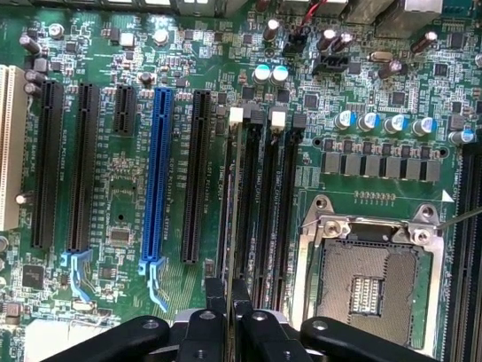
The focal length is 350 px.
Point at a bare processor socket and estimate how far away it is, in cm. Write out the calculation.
Pixel: (371, 279)
Endpoints: (298, 254), (440, 281)
Size in the image = sqrt((440 - 298)**2 + (281 - 254)**2) = 145 px
True size ~ 7.7 cm
Distance = focal length * true size / size in the image = 350 * 7.7 / 145 = 18.6 cm
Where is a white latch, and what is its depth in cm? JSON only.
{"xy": [237, 113], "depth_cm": 17.0}
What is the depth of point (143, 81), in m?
0.188
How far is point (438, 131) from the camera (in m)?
0.183
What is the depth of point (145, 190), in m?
0.191
